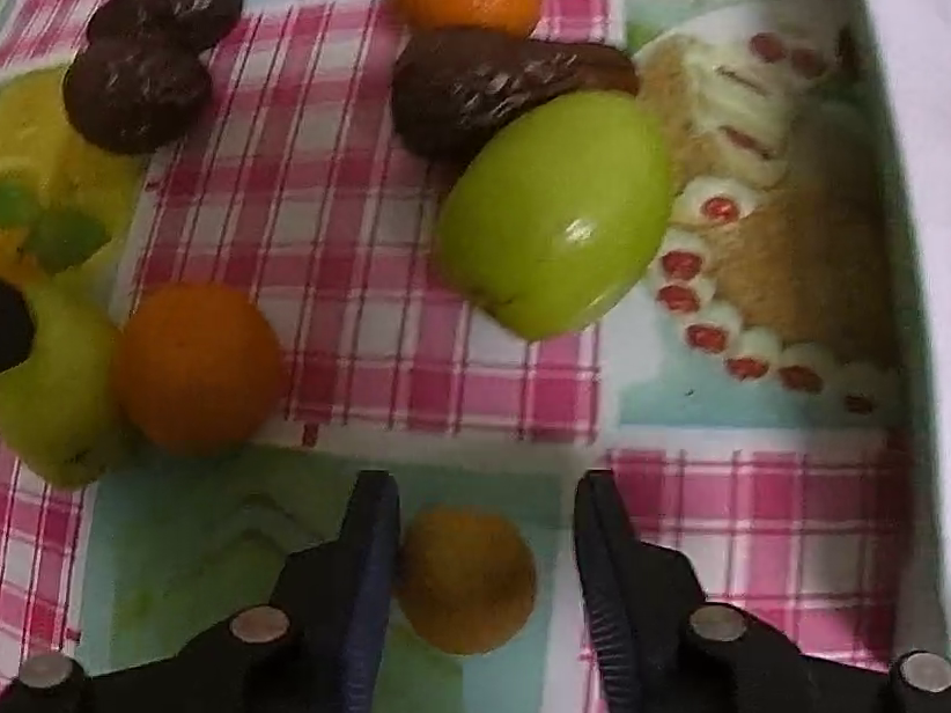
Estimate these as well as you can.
A scan reads the image's pixels row by row starting from the top. Which does it reach first, the orange seen at (194, 379) or the green apple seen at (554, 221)? the green apple
If I want to set a napkin beside the small brownish-yellow round fruit seen at (465, 566) on the side facing the dark brown fruit seen at (137, 96), which side of the small brownish-yellow round fruit seen at (465, 566) is that in the image, right or left? left
